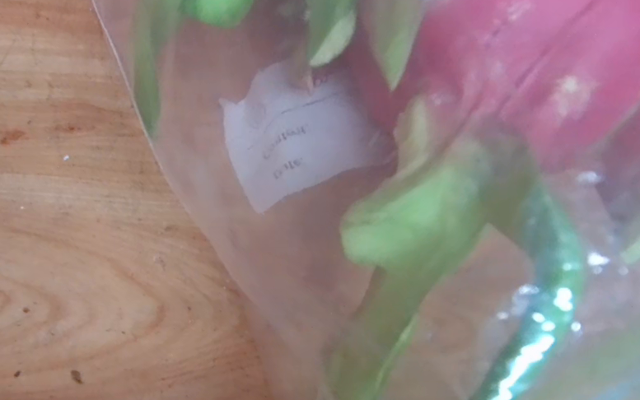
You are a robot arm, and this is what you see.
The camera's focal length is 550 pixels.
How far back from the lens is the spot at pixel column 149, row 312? The spot at pixel column 149, row 312 sits about 166 millimetres away.
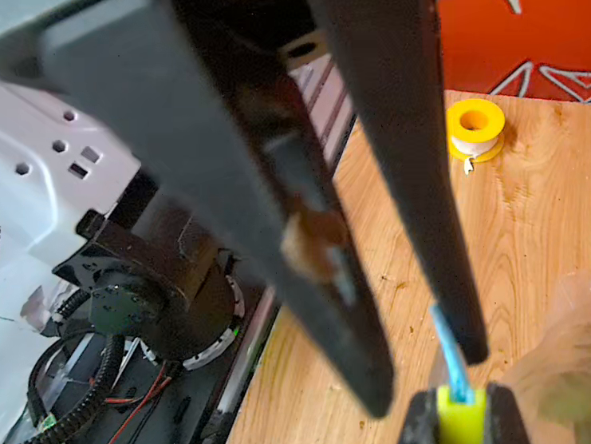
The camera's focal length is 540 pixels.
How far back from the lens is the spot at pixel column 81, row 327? The spot at pixel column 81, row 327 sits about 493 millimetres away.
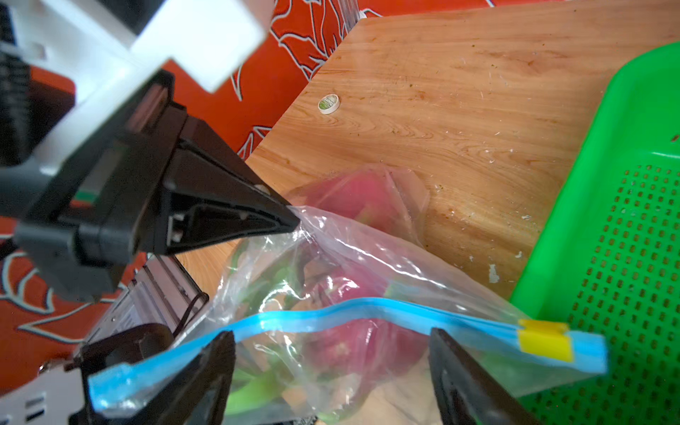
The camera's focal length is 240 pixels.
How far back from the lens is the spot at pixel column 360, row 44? The spot at pixel column 360, row 44 sits about 600 millimetres away.
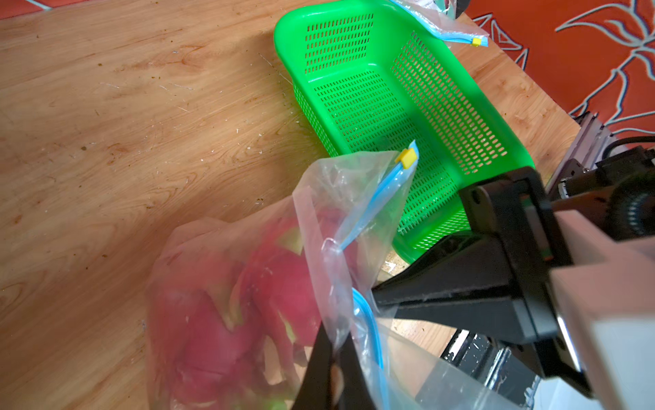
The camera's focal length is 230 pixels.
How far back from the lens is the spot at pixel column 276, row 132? The spot at pixel column 276, row 132 sits about 356 millimetres away.
